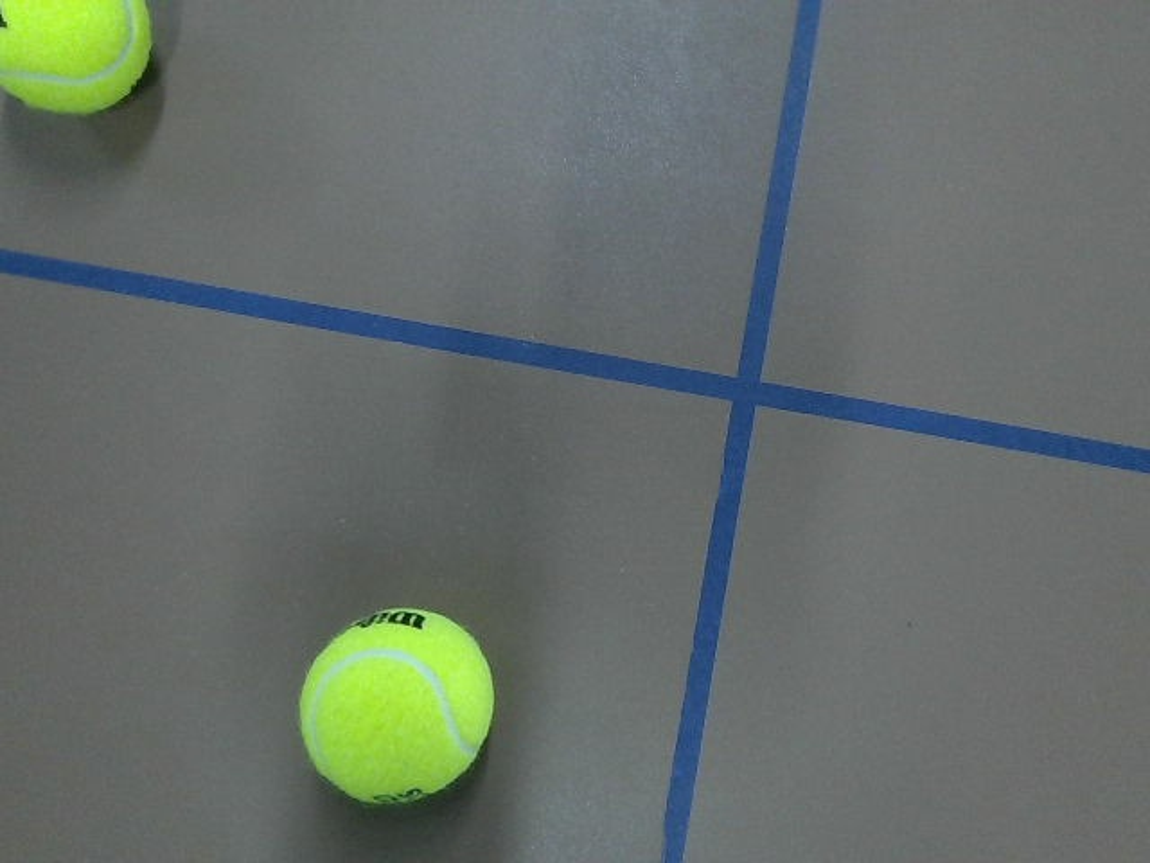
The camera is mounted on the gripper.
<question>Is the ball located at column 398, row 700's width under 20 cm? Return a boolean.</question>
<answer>true</answer>
